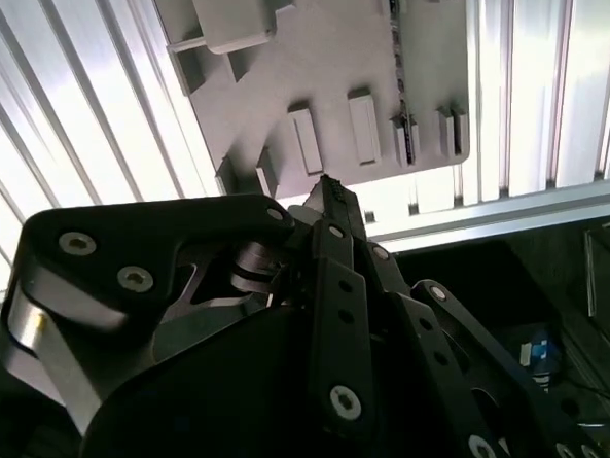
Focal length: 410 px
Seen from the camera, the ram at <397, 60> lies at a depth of 29.0 cm.
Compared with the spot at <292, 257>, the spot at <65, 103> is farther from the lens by 20.7 cm.
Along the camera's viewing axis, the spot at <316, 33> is 28.9 cm out.
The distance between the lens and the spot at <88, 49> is 30.3 cm.
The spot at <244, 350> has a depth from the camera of 7.5 cm.
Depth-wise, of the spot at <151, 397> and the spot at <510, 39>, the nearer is the spot at <151, 397>.
